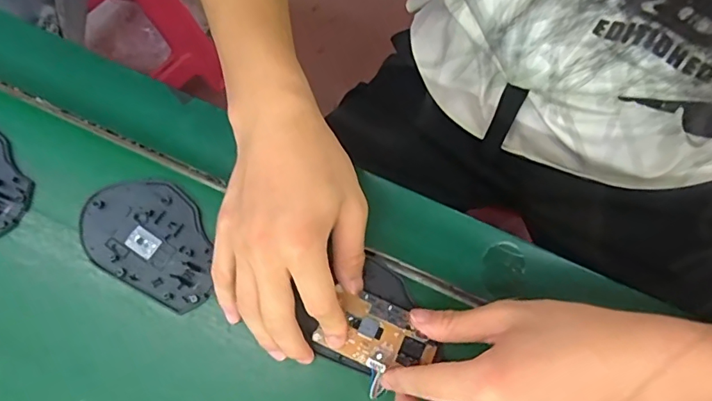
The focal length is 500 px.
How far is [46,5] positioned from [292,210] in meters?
0.540

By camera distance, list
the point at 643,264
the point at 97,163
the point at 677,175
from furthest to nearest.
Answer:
the point at 643,264
the point at 677,175
the point at 97,163

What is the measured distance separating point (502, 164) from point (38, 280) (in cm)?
43.3

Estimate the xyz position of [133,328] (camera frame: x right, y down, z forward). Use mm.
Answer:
(-153, 88, 341)

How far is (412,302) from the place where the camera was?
0.349 meters

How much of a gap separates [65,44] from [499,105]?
1.298 feet

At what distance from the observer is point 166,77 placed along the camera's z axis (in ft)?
3.419

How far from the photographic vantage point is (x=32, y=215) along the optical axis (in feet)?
1.187

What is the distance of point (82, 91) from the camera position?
38.0cm

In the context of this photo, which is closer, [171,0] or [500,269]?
[500,269]

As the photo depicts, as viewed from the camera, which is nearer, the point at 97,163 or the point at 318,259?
the point at 318,259

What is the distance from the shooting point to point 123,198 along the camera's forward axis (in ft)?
1.194

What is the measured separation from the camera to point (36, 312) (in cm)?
34.0

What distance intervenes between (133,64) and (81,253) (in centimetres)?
102.8

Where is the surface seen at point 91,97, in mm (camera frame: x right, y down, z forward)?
(-203, -79, 380)

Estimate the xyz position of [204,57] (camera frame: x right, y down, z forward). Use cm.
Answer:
(-34.1, -32.1, 111.4)

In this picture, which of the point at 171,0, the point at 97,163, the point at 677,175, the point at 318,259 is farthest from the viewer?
the point at 171,0

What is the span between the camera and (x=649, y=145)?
1.689ft

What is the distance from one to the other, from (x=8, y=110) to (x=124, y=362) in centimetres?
21.9

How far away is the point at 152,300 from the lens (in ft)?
1.133

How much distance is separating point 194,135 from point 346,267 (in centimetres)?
15.6

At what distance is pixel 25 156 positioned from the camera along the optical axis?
1.229ft
